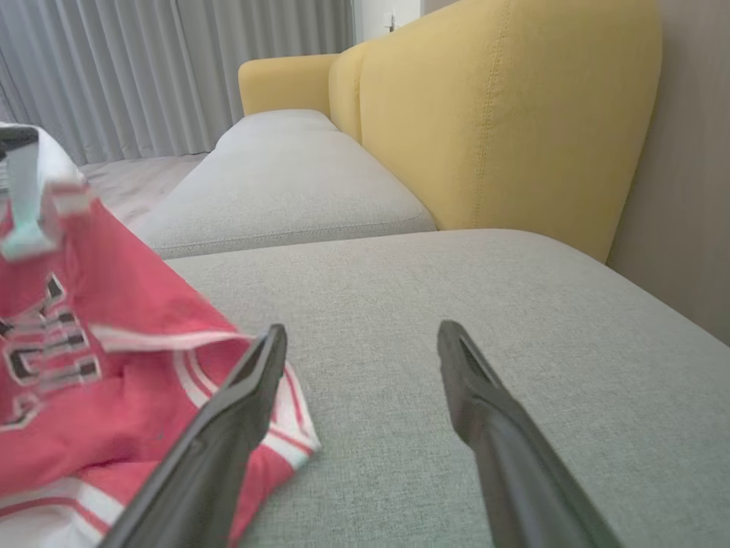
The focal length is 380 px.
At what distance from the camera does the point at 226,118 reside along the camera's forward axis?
338.9 centimetres

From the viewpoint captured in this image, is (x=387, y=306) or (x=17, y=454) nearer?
(x=17, y=454)

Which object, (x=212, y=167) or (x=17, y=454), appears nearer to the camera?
(x=17, y=454)

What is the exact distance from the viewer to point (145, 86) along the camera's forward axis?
3.17 meters

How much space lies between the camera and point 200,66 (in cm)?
319.4

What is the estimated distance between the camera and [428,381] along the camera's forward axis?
245 millimetres

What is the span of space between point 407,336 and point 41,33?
4141 millimetres

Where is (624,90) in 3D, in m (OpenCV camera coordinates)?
(0.378, -0.266, 0.564)

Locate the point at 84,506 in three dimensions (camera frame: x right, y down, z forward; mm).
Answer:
(-134, 111, 164)

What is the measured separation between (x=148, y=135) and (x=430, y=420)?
3893 millimetres

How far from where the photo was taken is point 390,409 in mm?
226

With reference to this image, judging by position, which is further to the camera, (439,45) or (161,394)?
(439,45)

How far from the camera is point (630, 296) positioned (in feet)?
1.15

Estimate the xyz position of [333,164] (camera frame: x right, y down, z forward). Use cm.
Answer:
(-7.7, -26.5, 94.1)

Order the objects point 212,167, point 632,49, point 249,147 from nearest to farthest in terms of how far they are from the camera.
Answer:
point 632,49
point 212,167
point 249,147

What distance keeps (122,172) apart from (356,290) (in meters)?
3.21

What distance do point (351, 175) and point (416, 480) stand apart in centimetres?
73.0

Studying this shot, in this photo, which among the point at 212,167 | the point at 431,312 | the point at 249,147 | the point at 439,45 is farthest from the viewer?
the point at 249,147

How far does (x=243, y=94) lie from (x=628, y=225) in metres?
2.61

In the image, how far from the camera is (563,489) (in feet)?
0.19

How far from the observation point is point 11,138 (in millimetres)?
238

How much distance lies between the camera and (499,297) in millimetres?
338

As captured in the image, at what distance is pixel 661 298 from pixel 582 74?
0.38 meters
